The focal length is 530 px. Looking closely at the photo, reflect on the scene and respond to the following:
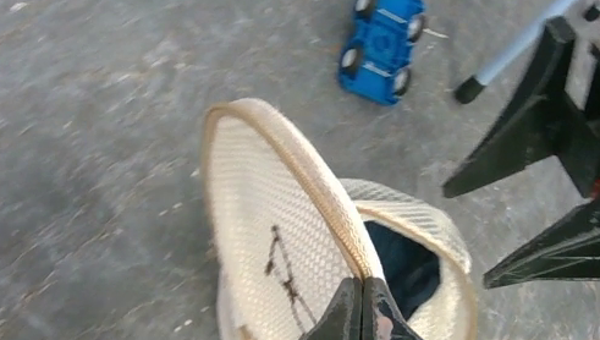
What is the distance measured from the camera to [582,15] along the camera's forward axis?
65.1 centimetres

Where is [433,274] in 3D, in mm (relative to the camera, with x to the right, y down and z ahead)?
(86, 67, 329)

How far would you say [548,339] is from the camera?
48.1 centimetres

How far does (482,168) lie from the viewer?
12.55 inches

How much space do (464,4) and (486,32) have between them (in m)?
0.038

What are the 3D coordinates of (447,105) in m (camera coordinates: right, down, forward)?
(0.143, -0.062, 0.503)

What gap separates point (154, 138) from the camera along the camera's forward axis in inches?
14.71

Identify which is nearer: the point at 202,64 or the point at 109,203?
the point at 109,203

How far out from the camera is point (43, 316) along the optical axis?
316 millimetres

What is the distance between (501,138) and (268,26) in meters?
0.218

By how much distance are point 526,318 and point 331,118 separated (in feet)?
0.879

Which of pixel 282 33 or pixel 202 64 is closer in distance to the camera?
pixel 202 64

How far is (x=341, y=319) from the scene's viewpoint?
0.339ft

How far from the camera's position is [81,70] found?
1.202 feet

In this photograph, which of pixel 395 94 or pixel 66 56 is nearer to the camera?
pixel 66 56

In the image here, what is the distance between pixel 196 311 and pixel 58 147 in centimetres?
13.2

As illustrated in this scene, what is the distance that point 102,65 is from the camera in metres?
0.373

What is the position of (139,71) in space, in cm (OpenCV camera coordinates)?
(-10.7, -6.6, 38.2)

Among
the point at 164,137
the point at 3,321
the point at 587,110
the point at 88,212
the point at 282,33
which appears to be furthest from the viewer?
the point at 282,33

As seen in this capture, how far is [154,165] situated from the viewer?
1.208 ft

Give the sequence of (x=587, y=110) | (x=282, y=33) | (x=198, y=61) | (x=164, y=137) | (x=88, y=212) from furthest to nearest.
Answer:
(x=282, y=33) > (x=198, y=61) > (x=164, y=137) > (x=88, y=212) > (x=587, y=110)

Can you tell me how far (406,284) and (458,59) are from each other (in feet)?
0.945

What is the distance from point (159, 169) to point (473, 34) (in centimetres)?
35.6
